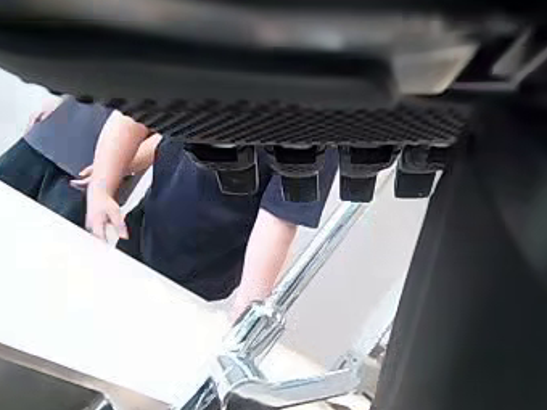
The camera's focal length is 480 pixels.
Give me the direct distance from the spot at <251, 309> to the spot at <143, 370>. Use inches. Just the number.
8.6
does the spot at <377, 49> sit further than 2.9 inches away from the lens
No.
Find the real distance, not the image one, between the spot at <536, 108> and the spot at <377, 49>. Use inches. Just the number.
0.6
